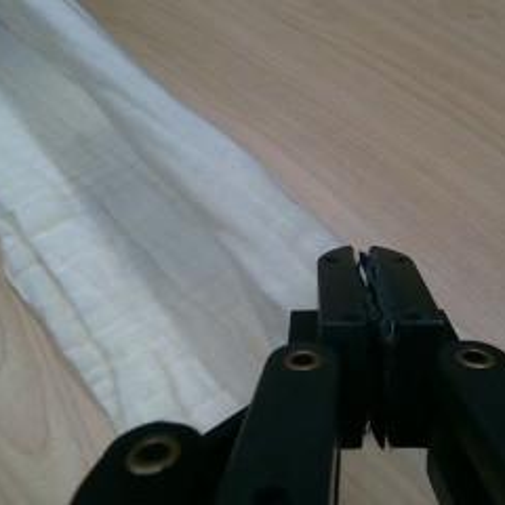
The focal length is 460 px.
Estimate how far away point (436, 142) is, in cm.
21.9
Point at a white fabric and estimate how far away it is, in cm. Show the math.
Position in the image: (165, 247)
Endpoints: (8, 278), (213, 131)
Size in the image = sqrt((213 - 8)^2 + (278 - 131)^2) = 252 px
Actual size ≈ 10.3 cm
Distance from the camera = focal length * actual size / size in the image = 460 * 10.3 / 252 = 18.8 cm
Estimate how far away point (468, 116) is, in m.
0.229
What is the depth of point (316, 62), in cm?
25.4
